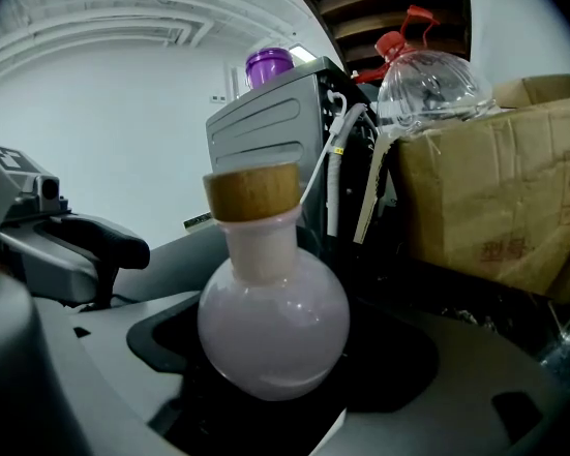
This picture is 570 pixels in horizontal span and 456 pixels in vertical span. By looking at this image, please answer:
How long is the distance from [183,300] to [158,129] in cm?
199.6

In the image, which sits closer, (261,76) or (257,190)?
(257,190)

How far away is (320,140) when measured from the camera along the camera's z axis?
27.8 cm

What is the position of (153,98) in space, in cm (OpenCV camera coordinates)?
(-138.1, -135.1, 100.4)

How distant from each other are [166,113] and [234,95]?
1007mm

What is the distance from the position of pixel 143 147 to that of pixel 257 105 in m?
1.65

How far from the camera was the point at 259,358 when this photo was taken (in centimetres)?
6.5

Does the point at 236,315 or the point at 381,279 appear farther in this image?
the point at 381,279

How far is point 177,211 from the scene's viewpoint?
1.59 meters

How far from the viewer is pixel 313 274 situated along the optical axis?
0.08m

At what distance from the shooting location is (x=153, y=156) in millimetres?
1228

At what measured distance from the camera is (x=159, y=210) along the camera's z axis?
1.43m

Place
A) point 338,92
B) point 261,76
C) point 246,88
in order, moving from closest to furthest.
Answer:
point 338,92 < point 261,76 < point 246,88

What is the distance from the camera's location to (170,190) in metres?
1.47

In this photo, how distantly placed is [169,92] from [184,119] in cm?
37.4

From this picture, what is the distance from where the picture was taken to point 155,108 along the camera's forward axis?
106.5cm

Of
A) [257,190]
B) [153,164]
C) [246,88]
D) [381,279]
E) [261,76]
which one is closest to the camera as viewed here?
[257,190]

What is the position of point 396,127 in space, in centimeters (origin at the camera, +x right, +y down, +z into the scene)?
(18.8, -16.2, 19.9)

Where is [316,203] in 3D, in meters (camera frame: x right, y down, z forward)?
(0.070, -0.056, 0.345)

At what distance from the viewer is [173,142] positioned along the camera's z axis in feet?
4.39

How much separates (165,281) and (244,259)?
0.476 feet

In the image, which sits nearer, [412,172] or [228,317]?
[228,317]

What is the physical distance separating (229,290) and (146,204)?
190.8cm
